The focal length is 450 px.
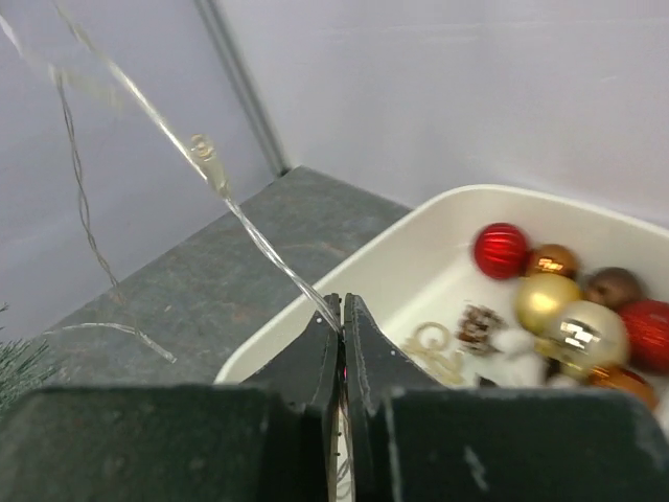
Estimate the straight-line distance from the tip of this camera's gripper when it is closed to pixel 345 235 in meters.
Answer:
0.47

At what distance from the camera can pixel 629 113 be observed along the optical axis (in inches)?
12.58

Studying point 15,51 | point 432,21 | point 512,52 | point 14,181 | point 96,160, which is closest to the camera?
point 512,52

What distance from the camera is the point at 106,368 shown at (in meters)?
0.57

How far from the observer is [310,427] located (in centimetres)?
4.5

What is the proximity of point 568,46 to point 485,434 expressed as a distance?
1.233ft

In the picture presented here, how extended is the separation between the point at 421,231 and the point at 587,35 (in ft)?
0.73

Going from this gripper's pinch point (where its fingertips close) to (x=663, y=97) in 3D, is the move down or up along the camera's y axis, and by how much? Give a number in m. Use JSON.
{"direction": "up", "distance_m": 0.122}

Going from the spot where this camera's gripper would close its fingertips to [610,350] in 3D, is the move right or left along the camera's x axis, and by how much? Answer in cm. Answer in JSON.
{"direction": "right", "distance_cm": 18.7}

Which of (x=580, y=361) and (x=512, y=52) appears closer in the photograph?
(x=580, y=361)

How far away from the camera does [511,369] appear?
0.33m

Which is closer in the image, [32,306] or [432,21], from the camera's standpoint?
[432,21]

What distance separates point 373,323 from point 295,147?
72.3cm

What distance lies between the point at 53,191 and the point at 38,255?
104 mm

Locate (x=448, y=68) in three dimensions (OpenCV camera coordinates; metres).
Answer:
(0.110, -0.175, 0.428)

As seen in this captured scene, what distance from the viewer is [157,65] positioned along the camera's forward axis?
0.71m

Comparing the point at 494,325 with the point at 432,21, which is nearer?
the point at 494,325

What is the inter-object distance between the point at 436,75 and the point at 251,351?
319 millimetres

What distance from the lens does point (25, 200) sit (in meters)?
0.67

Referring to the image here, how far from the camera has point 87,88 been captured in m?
0.67

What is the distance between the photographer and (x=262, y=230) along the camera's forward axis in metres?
0.70

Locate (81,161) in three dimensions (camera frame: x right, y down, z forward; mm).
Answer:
(-386, -137, 698)

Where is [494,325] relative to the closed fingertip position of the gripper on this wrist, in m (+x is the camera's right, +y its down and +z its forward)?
(0.133, 0.045, 0.227)

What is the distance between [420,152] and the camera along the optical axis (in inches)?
21.12

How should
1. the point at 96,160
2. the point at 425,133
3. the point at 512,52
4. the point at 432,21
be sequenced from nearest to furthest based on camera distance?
1. the point at 512,52
2. the point at 432,21
3. the point at 425,133
4. the point at 96,160

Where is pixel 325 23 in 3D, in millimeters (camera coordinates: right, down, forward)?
(-10, -271, 537)

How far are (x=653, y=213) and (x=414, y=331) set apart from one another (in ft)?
0.75
